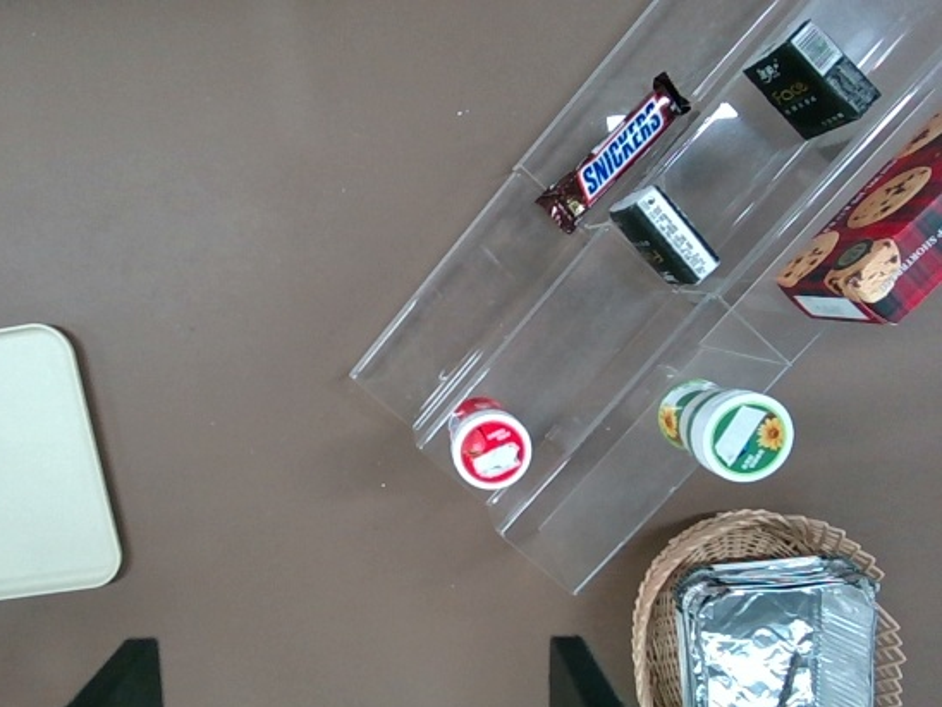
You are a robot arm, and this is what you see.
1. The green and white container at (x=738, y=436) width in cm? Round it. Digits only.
5
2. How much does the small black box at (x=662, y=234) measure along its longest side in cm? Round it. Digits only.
7
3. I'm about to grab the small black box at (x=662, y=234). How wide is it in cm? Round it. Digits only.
3
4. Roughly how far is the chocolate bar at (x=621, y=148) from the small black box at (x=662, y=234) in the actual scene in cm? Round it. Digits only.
10
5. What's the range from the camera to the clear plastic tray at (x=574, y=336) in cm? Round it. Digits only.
61
